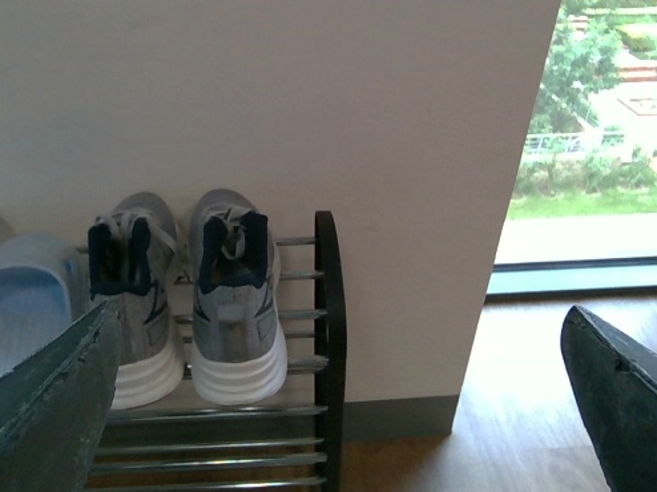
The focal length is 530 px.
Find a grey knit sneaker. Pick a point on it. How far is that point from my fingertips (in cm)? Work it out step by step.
Where the fingertips would meet: pixel (341, 319), depth ≈ 10.0 cm
Grey knit sneaker: pixel (238, 337), depth ≈ 43.8 cm
Forward = object depth − fingertip depth = 43.8 − 10.0 = 33.8 cm
Right of the fingertips ≈ -5.8 cm
Down from the fingertips ≈ 9.1 cm
Total distance = √(forward² + right² + down²) = √(33.8² + (-5.8)² + 9.1²) = 35.5 cm
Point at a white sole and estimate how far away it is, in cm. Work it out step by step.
Pixel: (149, 379)
Opposite edges: (139, 360), (169, 392)
Apparent size = √((169 − 139)² + (392 − 360)²) = 44 px
True size ≈ 3.9 cm
Depth = focal length × true size / apparent size = 530 × 3.9 / 44 = 47.0 cm
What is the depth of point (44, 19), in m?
0.51
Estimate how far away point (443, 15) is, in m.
0.53
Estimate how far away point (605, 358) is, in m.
0.09
